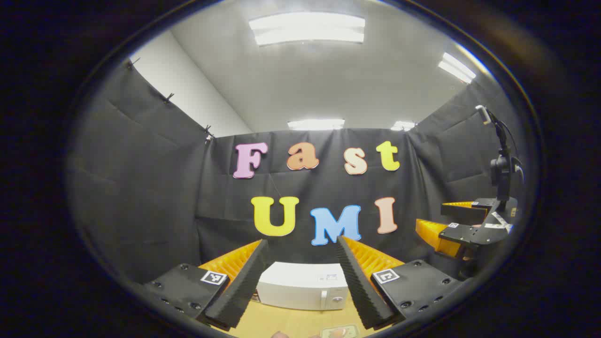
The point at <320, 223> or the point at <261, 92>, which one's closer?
The point at <320, 223>.
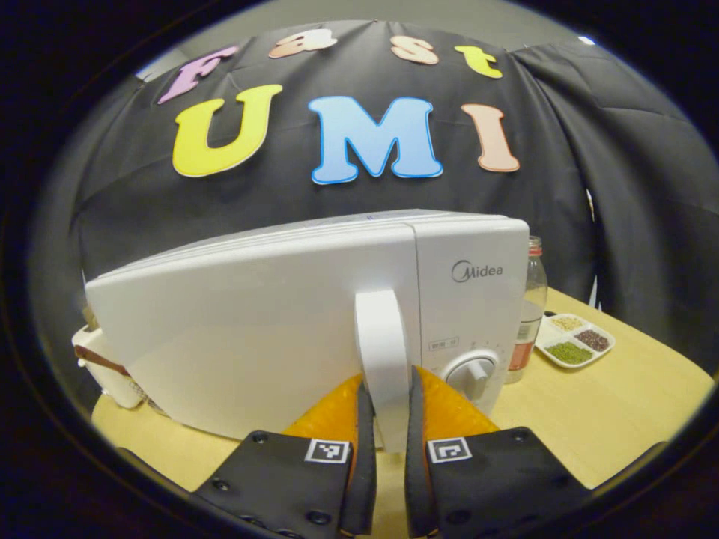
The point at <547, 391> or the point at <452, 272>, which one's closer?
The point at <452, 272>.
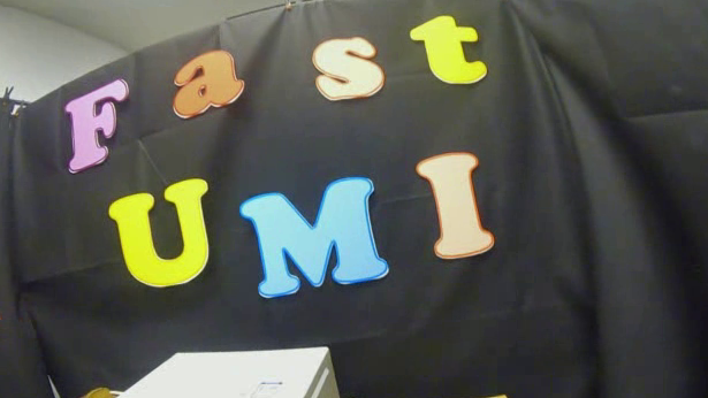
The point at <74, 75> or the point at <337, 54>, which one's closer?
The point at <337, 54>.
